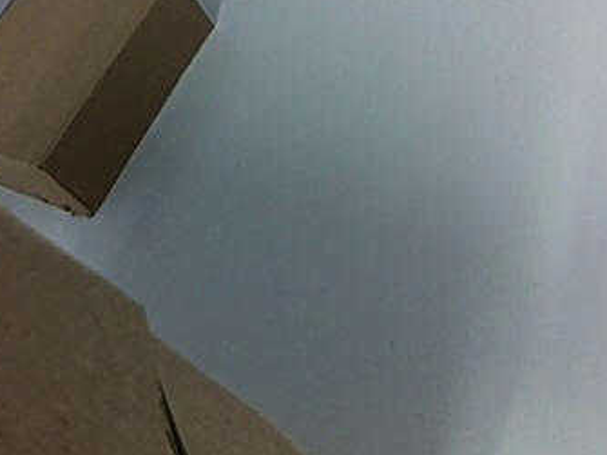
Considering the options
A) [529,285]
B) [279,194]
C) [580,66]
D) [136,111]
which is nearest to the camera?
[529,285]

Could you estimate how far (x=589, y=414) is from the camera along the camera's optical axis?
0.244 metres

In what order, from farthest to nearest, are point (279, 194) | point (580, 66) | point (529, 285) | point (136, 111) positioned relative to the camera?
point (136, 111), point (279, 194), point (580, 66), point (529, 285)

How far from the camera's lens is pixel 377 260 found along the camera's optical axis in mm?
329

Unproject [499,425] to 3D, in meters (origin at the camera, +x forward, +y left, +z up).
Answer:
(0.260, -0.088, -0.088)

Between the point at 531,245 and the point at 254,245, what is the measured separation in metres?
0.160

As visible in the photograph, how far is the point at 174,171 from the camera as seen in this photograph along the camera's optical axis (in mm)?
432

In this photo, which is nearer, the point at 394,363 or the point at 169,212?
the point at 394,363

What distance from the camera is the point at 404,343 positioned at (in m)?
0.299

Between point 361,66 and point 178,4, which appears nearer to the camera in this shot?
point 361,66

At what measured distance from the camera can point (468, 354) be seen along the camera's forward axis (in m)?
0.282

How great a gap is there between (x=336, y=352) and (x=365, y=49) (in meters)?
0.208

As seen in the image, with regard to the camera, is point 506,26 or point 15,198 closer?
point 506,26

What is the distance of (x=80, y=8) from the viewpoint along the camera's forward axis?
0.494 m

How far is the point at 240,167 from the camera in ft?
1.329

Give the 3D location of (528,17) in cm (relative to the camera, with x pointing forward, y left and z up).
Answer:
(36.2, -14.2, 13.2)

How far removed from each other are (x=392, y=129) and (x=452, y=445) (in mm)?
187

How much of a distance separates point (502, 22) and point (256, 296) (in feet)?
0.749

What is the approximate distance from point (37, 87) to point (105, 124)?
0.081 meters

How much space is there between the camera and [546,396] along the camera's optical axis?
10.12 inches

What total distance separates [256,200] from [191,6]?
0.626ft

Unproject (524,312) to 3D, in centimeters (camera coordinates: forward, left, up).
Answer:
(28.0, -10.4, -4.0)

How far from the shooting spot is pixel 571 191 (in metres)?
0.297
